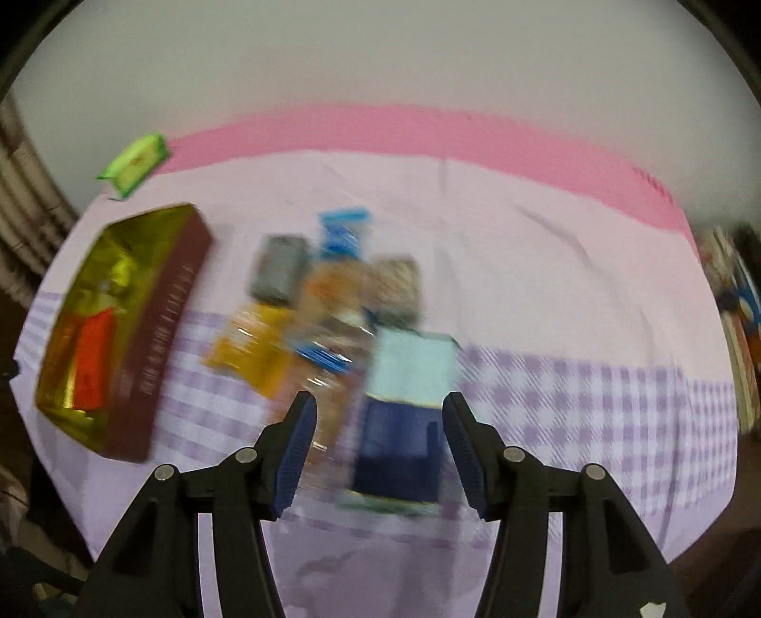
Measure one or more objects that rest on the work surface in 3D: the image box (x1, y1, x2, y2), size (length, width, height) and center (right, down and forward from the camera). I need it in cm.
- blue packet: [319, 208, 370, 260], [6.9, 3.9, 2.1], [-3.0, -6.8, 23.7] cm

